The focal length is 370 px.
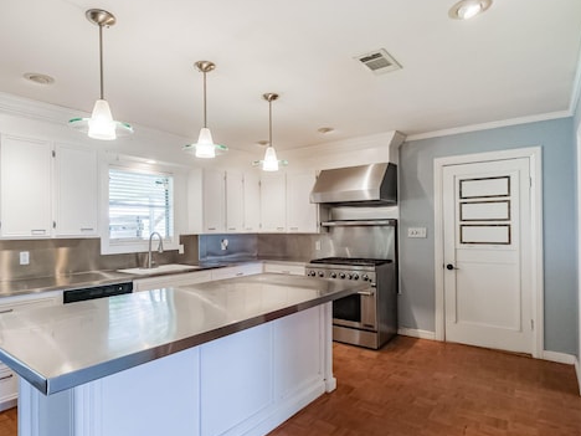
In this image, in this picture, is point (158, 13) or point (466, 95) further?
point (466, 95)

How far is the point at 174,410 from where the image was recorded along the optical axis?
1.80 m

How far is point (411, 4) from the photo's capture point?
6.15 feet

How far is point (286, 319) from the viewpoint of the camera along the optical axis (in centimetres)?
260

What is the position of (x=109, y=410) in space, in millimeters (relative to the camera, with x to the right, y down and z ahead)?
(-786, 836, 1531)

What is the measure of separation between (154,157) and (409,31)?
2.93m

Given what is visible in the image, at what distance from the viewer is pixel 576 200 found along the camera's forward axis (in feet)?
10.6

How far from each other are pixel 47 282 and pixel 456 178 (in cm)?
425

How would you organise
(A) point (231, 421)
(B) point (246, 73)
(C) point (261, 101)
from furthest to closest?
(C) point (261, 101) → (B) point (246, 73) → (A) point (231, 421)

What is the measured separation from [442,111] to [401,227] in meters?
1.49

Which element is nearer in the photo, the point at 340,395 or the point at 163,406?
the point at 163,406

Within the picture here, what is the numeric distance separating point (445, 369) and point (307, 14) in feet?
10.6

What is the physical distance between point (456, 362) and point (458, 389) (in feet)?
2.13

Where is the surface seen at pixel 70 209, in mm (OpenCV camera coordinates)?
(-2030, -79, 3265)

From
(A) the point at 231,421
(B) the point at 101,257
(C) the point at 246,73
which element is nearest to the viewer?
(A) the point at 231,421

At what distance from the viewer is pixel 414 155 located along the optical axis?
177 inches

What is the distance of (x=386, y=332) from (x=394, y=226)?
1.26m

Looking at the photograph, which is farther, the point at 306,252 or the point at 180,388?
the point at 306,252

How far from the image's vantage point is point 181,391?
184 centimetres

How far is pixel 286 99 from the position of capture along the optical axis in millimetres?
3158

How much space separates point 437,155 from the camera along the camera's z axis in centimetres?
437

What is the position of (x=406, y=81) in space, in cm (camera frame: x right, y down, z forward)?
(86, -102, 284)

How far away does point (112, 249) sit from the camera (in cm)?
377
